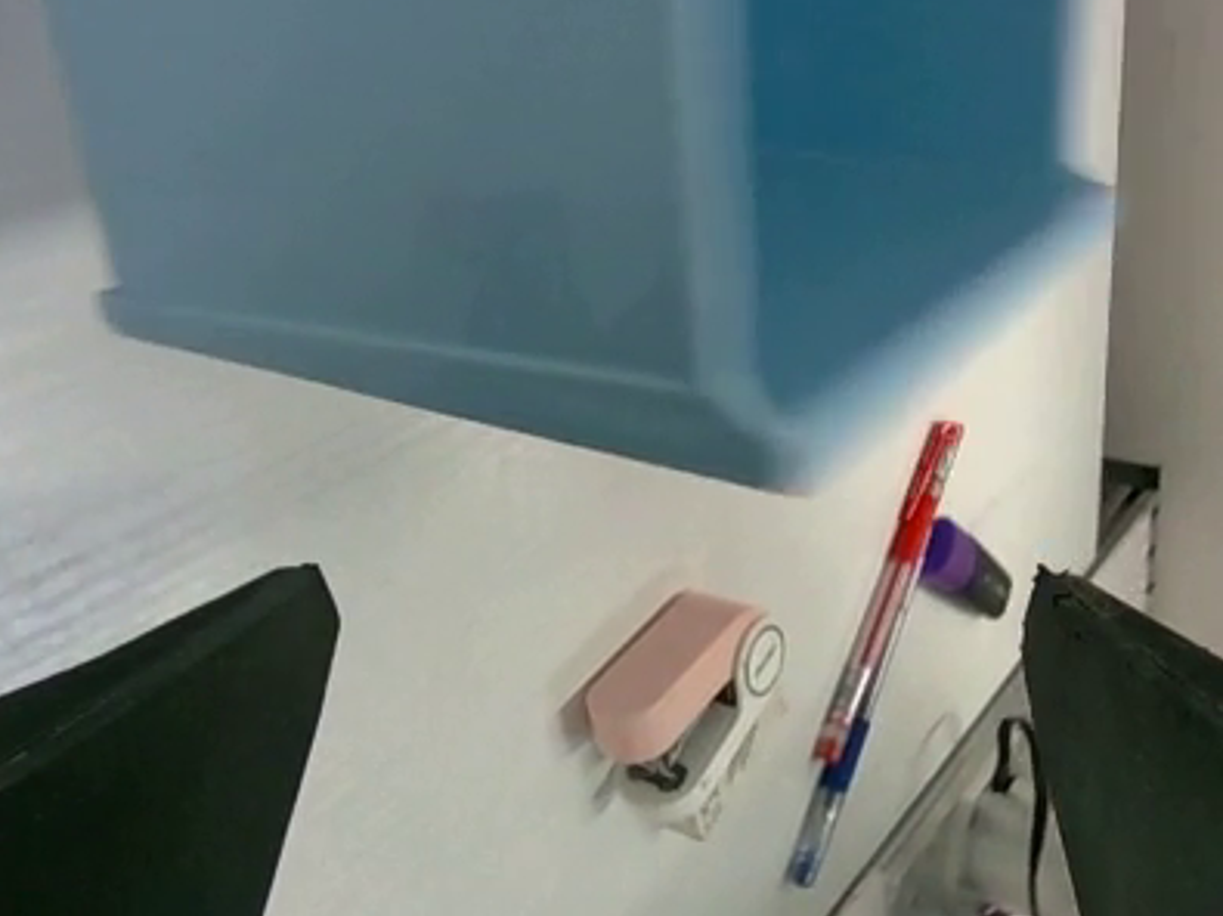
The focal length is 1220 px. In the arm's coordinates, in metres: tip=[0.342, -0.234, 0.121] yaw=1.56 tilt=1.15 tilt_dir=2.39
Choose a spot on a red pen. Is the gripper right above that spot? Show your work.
Red pen: pixel (939, 453)
Where the gripper would land: (151, 514)
Offset right in the picture: about 0.341 m
Offset up in the picture: about -0.031 m, after correcting for the viewing angle (in raw pixels, the point is above the landing spot)
Picture right, in the arm's axes = (cos(yaw), sin(yaw)) = (cos(1.56), sin(1.56)) = (0.011, 1.000)
Picture up, in the arm's axes = (-sin(yaw), cos(yaw)) = (-1.000, 0.011)
Move = offset right * picture right + offset up * picture up = 0.341 * (0.011, 1.000) + (-0.031) * (-1.000, 0.011) = (0.035, 0.341) m
Target = tip + move = (0.342, -0.234) + (0.035, 0.341) = (0.377, 0.107) m
Length of the move = sqrt(0.035^2 + 0.341^2) = 0.343 m
Lined up (within 0.02 m)? 0.343 >= 0.02, so no
